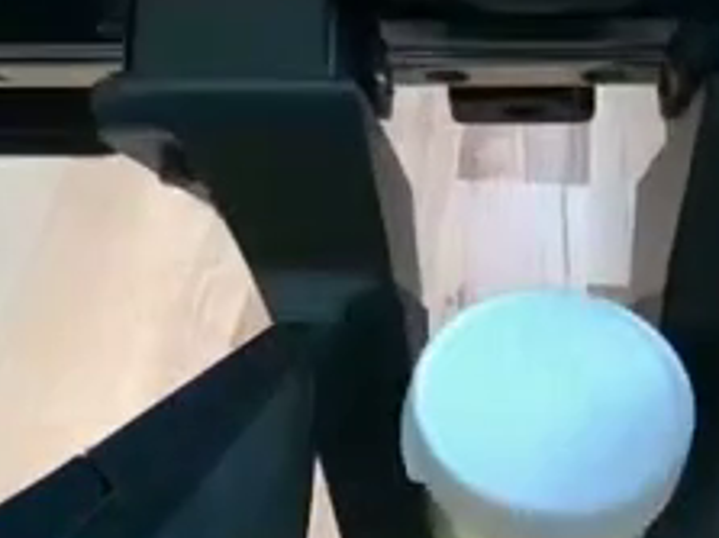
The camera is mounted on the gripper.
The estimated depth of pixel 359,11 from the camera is 107 mm.
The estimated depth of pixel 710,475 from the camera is 116 mm.
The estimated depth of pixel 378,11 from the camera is 112 mm.
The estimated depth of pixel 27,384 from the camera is 312 mm.
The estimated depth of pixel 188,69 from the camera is 99 mm.
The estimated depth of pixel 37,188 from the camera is 359 mm.
